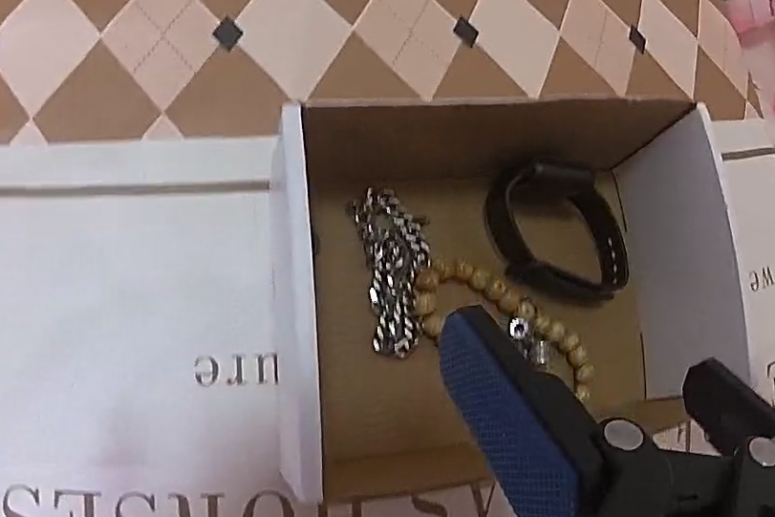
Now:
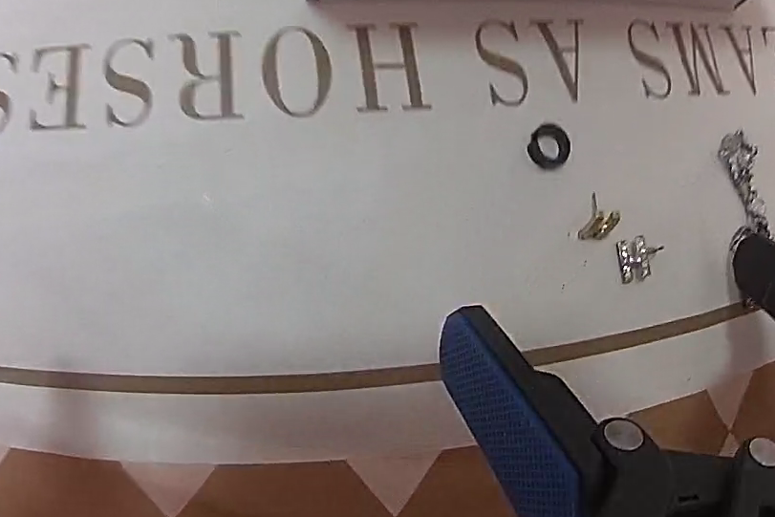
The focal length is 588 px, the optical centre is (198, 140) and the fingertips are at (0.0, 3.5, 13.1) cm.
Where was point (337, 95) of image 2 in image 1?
out of view
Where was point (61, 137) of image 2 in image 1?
out of view
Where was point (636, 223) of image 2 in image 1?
out of view
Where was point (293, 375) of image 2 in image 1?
out of view
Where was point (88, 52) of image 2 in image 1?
[100, 498]
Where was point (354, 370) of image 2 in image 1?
out of view
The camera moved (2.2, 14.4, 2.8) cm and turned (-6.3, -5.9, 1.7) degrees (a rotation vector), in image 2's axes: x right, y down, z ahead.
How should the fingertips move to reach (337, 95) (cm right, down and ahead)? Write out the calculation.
Same point in image 1: out of view, so can't triangulate
Estimated depth ≈ 16.6 cm
Right of the camera = (x − centre x) × depth / focal length = (337 − 198) × 16.6 / 588 = 3.9 cm
Down from the camera = (y − centre y) × depth / focal length = (95 − 140) × 16.6 / 588 = -1.3 cm
Offset = (right, down, depth) − fingertips = (3.9, -1.3, 16.6) − (0.0, 3.5, 13.1) = (3.9, -4.8, 3.5) cm
Between the fingers? no
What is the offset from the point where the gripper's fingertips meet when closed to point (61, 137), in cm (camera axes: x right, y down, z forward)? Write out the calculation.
Same point in image 1: out of view, so can't triangulate
Estimated depth ≈ 17.4 cm
Right of the camera = (x − centre x) × depth / focal length = (61 − 198) × 17.4 / 588 = -4.1 cm
Down from the camera = (y − centre y) × depth / focal length = (137 − 140) × 17.4 / 588 = -0.1 cm
Offset = (right, down, depth) − fingertips = (-4.1, -0.1, 17.4) − (0.0, 3.5, 13.1) = (-4.1, -3.6, 4.3) cm
Between the fingers? no
